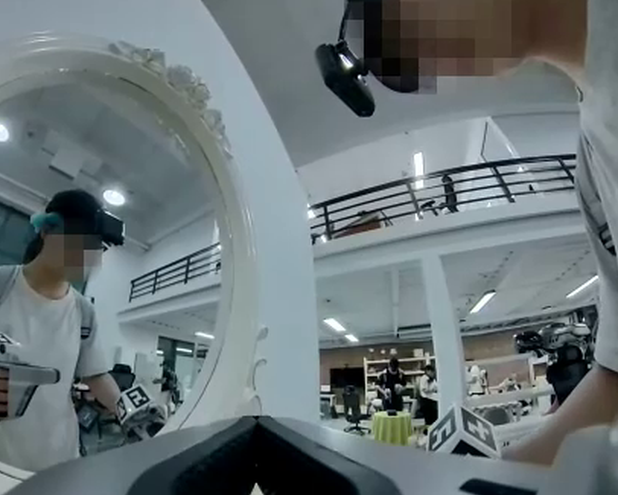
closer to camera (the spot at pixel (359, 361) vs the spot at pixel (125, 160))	the spot at pixel (125, 160)
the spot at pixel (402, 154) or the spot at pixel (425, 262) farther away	the spot at pixel (402, 154)
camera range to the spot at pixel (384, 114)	401 centimeters
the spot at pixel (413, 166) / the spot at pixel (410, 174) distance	18 centimeters
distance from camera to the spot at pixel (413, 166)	486 centimeters
